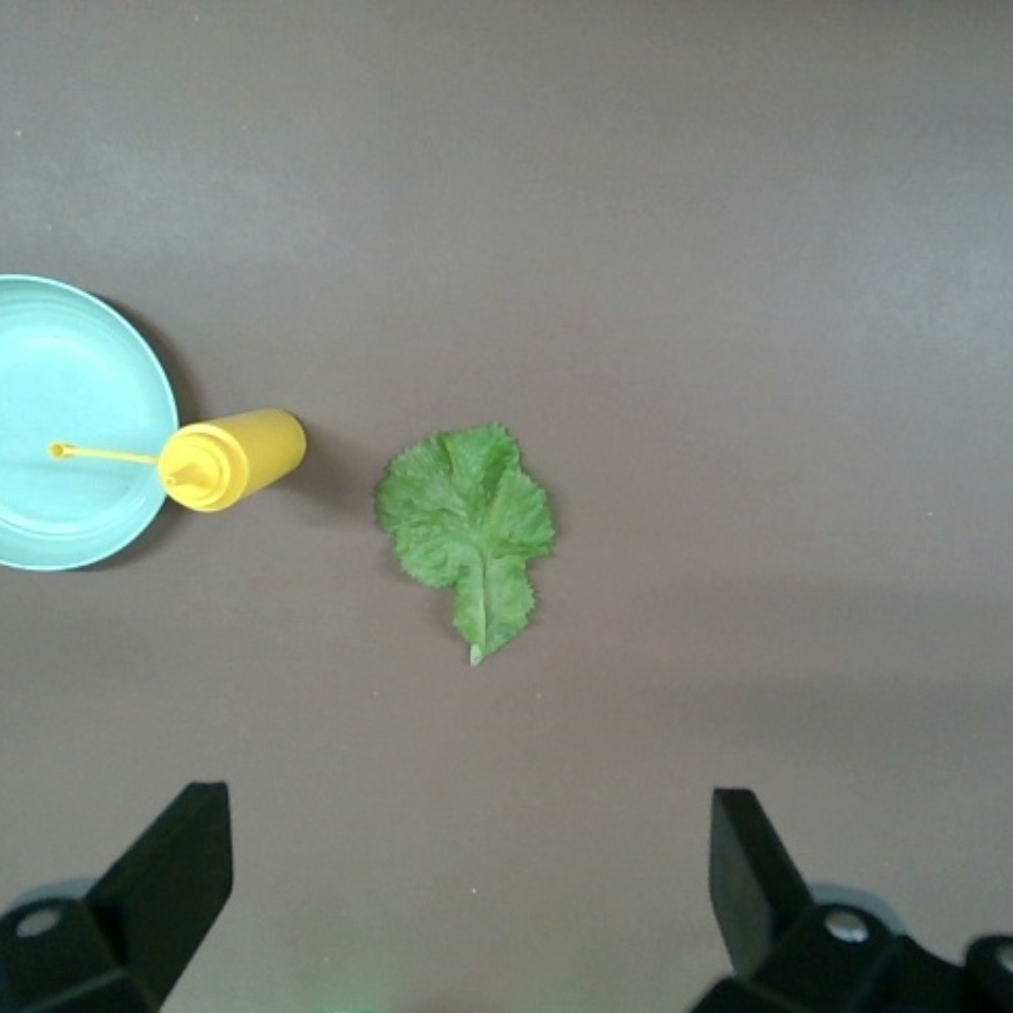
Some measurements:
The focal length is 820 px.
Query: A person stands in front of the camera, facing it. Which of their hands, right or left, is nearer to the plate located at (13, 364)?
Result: Right
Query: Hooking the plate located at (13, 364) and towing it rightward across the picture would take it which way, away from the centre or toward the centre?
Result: Toward the centre
